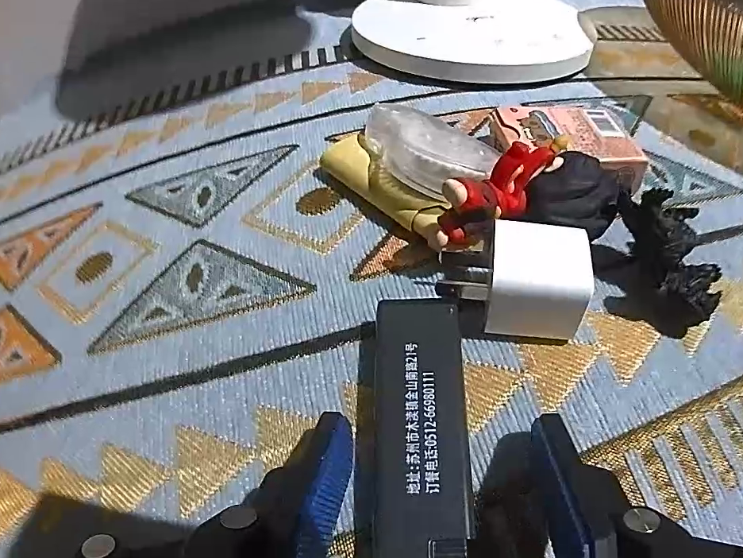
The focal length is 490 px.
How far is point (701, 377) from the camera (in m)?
0.138
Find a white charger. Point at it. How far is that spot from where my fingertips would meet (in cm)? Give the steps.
Where the fingertips would meet: pixel (435, 428), depth ~ 13.1 cm
White charger: pixel (532, 280), depth ~ 12.8 cm
Forward = object depth - fingertip depth = 12.8 - 13.1 = -0.3 cm
Right of the fingertips ~ 2.6 cm
Down from the fingertips ~ -4.0 cm
Straight-line distance = sqrt(forward**2 + right**2 + down**2) = sqrt((-0.3)**2 + 2.6**2 + (-4.0)**2) = 4.8 cm
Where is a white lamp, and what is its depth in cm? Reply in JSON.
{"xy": [452, 25], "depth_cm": 25.7}
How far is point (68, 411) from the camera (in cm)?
12.5
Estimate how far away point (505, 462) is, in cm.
12.3
